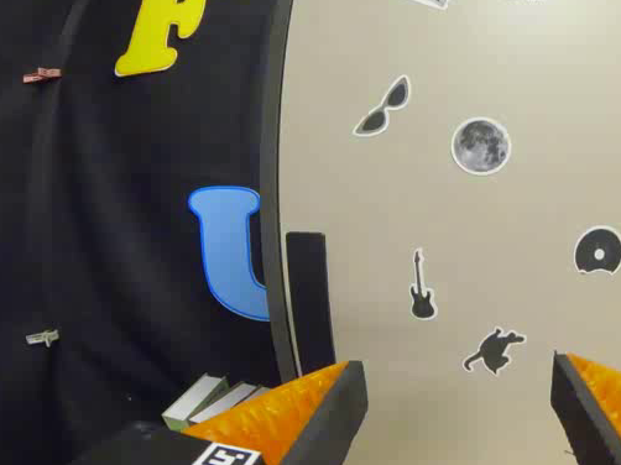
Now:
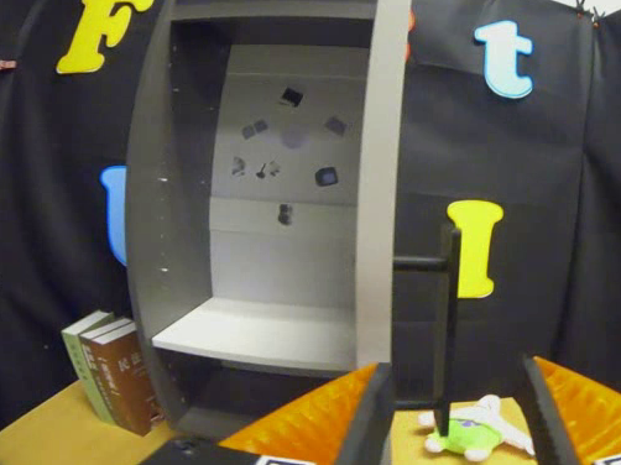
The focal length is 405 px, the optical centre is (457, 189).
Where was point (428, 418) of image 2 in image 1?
hidden
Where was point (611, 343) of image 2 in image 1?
out of view
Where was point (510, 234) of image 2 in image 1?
out of view
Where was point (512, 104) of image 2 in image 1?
out of view
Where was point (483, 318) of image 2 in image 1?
out of view
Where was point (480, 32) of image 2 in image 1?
out of view
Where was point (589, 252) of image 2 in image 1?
out of view
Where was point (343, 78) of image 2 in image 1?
hidden
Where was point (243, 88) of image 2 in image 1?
hidden
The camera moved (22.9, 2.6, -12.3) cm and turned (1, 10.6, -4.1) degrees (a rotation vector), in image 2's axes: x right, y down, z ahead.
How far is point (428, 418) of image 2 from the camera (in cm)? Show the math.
Match in image 1: hidden, so can't triangulate
Depth by eye ≈ 78.4 cm
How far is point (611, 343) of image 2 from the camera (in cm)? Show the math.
Match in image 1: out of view, so can't triangulate
Depth by eye ≈ 96.1 cm
